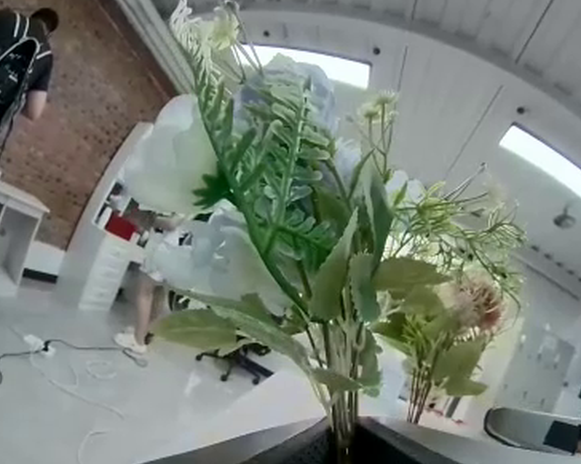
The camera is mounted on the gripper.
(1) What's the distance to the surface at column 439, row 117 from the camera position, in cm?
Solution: Estimated at 189.9 cm.
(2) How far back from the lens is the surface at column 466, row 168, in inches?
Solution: About 83.8 in from the camera.
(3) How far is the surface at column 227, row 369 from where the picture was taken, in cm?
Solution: Around 226.3 cm.
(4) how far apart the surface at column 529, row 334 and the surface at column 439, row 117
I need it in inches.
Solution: Straight line: 97.0 in.
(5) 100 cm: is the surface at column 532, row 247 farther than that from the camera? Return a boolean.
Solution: True
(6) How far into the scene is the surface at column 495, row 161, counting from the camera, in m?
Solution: 1.828 m, roughly.
